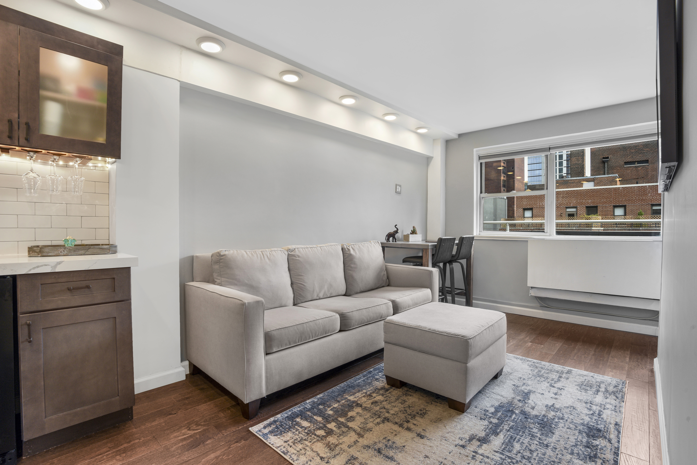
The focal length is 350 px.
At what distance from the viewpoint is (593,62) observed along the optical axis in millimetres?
2918

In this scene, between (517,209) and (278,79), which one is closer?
(278,79)

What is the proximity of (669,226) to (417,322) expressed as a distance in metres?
1.49

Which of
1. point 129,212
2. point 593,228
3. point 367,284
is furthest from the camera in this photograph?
point 593,228

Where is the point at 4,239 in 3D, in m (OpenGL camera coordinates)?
(-1.91, -0.04, -1.95)

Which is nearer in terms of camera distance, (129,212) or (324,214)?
(129,212)

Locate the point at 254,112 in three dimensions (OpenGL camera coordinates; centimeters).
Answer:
(-85, 108, -315)

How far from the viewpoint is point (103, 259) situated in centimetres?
183

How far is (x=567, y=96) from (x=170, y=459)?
14.6ft

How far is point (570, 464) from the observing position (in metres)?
1.61

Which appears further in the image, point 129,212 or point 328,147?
point 328,147

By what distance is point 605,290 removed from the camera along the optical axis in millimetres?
3795

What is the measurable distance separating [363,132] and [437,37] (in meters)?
1.60

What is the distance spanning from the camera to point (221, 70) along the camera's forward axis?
2791 millimetres

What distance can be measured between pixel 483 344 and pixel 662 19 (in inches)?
68.1

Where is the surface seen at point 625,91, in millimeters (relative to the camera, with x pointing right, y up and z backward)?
(2777, 1411, -3512)

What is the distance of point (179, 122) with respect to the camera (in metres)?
2.57

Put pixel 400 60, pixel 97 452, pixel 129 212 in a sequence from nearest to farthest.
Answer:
pixel 97 452, pixel 129 212, pixel 400 60

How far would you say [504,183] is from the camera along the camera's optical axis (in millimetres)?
4941

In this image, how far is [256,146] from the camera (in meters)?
3.16

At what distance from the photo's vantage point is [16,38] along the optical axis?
1.75 meters

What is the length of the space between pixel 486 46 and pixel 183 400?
3277mm

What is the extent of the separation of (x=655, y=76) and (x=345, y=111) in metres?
2.85
